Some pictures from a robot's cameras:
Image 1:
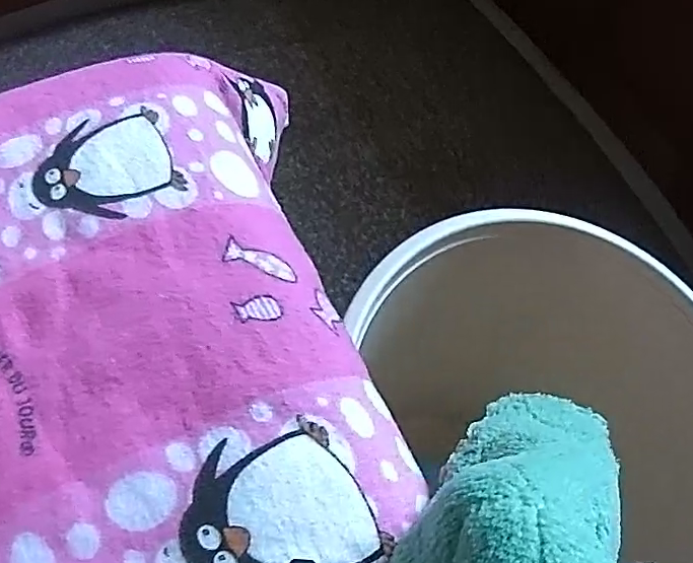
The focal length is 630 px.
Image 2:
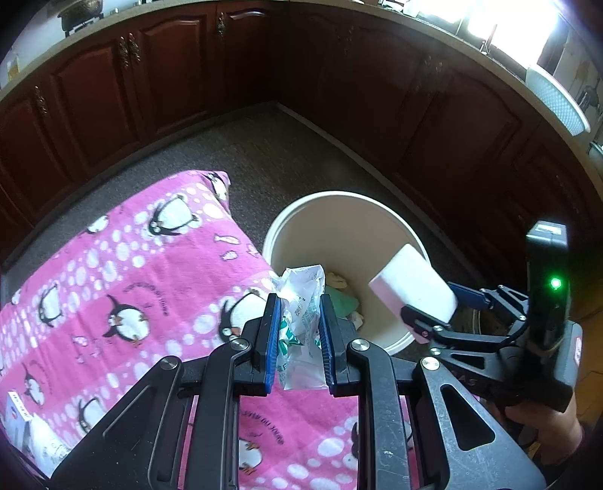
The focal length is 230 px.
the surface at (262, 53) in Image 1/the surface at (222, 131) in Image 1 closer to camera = the surface at (222, 131) in Image 1
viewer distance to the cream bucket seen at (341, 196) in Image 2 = 0.37 metres
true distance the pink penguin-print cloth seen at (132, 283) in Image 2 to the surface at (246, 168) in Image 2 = 0.93 metres
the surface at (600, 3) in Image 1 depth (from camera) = 1.01 metres
